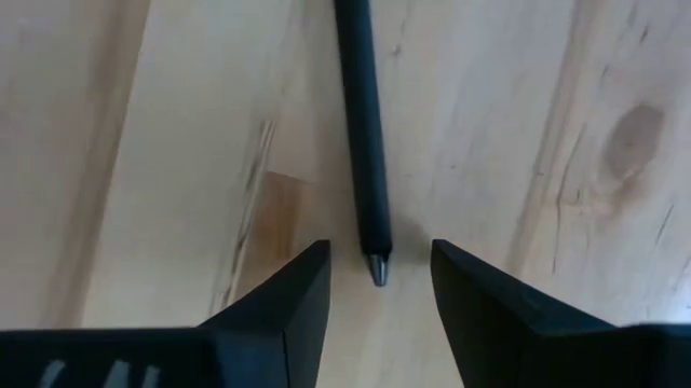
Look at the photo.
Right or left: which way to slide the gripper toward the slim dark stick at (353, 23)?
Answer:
left
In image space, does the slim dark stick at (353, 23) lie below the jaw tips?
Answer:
no
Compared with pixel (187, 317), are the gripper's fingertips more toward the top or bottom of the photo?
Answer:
top
